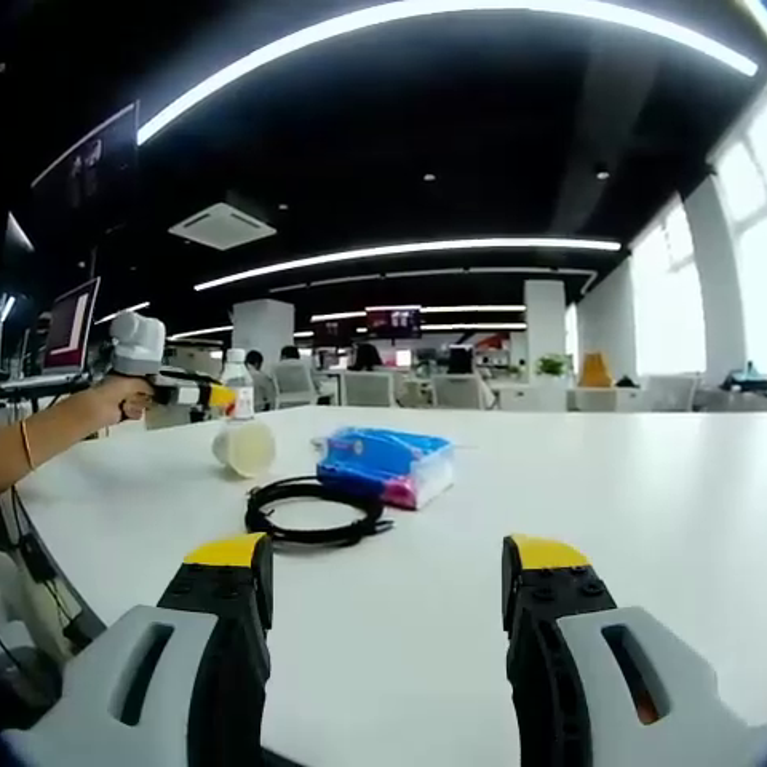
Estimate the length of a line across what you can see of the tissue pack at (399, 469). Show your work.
Physical span ~ 16.0 cm
Opposite edges: (321, 458), (452, 477)
Span in the image = sqrt((452 - 321)**2 + (477 - 458)**2) = 132 px
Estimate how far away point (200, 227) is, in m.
2.914
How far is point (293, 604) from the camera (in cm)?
16.7
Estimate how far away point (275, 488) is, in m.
0.339
